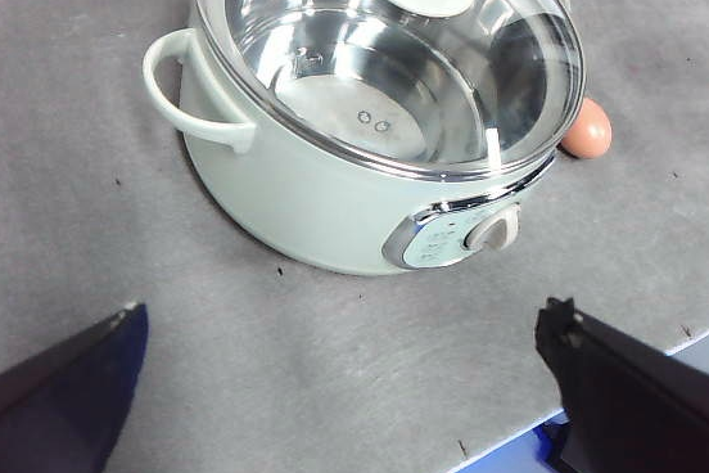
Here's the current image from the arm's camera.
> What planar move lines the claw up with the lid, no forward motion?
The offset is 1.5in to the right and 1.3in up.
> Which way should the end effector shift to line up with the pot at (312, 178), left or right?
Left, as far as I can tell.
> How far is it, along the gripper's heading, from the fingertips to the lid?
14.0in from the fingertips.
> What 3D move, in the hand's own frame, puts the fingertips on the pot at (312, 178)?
Measured from the fingertips in the tool frame, the pot at (312, 178) lies 0.7in to the left, 0.8in down and 6.6in forward.
